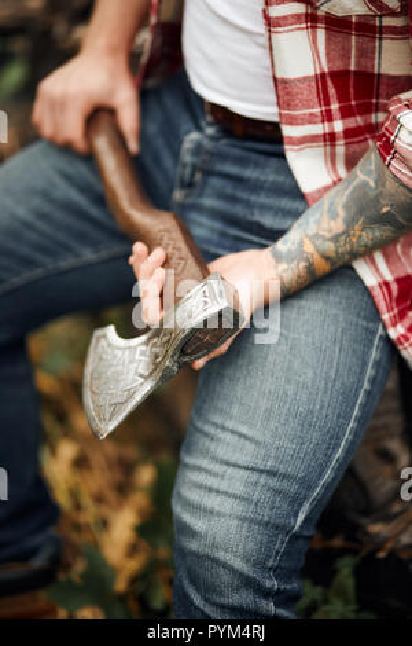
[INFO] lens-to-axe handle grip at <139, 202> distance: 991 mm
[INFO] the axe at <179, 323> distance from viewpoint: 838 mm
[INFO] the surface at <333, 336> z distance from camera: 888 mm
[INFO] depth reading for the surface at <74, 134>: 1068 mm
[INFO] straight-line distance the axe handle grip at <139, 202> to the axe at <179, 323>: 208 mm
